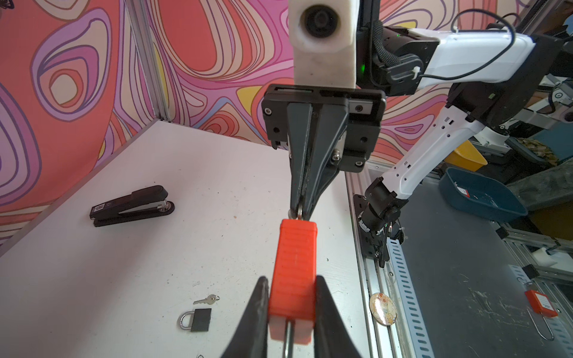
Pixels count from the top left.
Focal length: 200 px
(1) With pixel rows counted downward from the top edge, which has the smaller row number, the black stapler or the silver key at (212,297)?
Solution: the black stapler
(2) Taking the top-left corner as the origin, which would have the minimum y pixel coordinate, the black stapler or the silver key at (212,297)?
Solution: the black stapler
